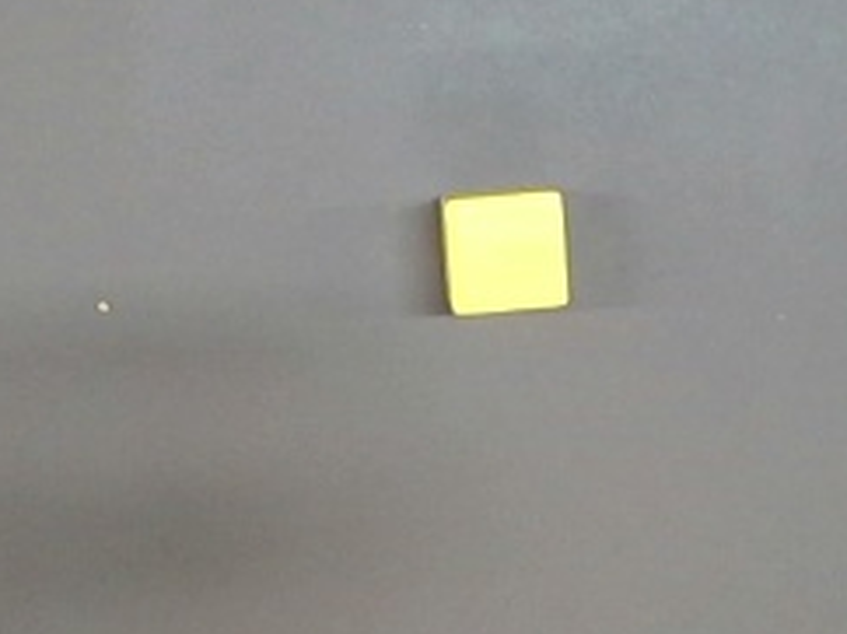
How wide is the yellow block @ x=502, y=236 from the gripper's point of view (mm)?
Maybe 51 mm.
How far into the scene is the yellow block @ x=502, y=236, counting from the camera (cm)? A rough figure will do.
Approximately 58 cm.
